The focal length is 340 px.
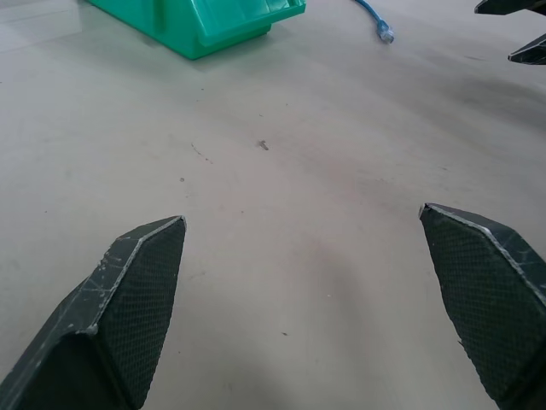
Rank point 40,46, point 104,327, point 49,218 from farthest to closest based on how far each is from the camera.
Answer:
1. point 40,46
2. point 49,218
3. point 104,327

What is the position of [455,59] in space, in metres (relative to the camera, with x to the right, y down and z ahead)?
(0.173, -0.139, 0.316)

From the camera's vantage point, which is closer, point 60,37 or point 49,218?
point 49,218

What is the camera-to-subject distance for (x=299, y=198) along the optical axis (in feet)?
0.54

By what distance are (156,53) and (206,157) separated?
0.387 feet

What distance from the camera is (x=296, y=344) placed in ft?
0.38

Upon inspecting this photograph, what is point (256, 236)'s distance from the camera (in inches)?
5.70

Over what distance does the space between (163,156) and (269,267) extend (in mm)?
80

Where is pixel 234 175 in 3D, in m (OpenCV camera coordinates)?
(-0.019, -0.015, 0.167)

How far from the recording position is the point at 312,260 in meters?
0.14

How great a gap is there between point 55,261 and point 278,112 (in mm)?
146

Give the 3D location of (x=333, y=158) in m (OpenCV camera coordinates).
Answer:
(0.034, -0.027, 0.189)

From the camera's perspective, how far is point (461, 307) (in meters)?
0.08

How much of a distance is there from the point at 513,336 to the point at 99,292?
0.253ft

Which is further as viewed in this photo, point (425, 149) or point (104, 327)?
point (425, 149)

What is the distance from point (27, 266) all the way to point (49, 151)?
0.211 feet

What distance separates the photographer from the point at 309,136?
200mm

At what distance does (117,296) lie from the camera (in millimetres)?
61

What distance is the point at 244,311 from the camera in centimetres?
12.0

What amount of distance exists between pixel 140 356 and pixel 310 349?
64 millimetres

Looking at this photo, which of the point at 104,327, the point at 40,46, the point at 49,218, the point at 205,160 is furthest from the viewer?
the point at 40,46

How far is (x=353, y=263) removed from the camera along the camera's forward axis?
0.14 meters

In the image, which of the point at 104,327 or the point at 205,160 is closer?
the point at 104,327
